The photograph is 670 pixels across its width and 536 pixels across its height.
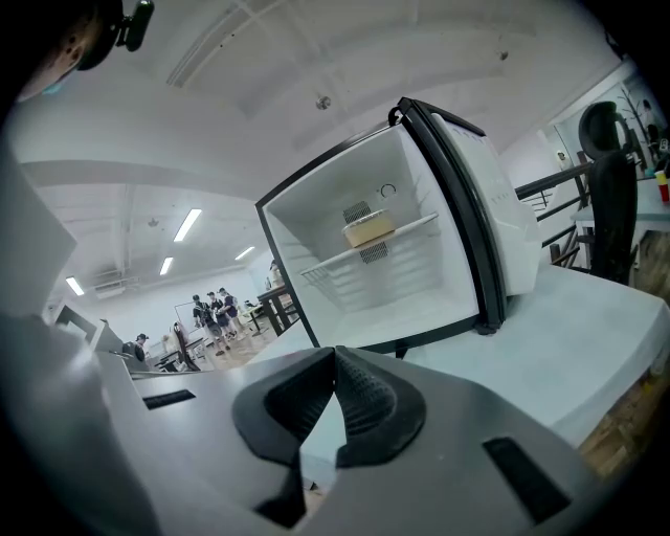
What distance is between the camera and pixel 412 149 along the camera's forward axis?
243 mm

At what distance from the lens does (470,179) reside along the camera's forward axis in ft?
0.622

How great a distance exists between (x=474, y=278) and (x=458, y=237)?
0.087m

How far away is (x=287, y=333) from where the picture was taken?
804mm

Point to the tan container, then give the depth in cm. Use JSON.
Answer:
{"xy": [367, 227], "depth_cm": 30.9}

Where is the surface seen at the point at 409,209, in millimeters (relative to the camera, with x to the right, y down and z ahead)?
(222, -177, 438)

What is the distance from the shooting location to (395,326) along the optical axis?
0.356 metres

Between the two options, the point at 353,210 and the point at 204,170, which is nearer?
the point at 353,210

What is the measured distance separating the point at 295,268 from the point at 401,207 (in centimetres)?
35.8

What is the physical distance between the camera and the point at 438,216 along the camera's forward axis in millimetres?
284

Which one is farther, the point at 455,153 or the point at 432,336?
the point at 432,336

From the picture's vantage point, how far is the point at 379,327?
0.382 m

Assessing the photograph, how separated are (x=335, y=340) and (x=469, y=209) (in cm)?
41.1

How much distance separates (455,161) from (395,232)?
173 millimetres

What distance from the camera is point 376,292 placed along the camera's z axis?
0.516 metres

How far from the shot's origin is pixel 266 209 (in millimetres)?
369

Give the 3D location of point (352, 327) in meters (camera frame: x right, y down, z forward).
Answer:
(0.047, 0.173, 0.447)

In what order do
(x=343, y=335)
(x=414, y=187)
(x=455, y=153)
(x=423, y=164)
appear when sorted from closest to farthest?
(x=455, y=153), (x=423, y=164), (x=414, y=187), (x=343, y=335)
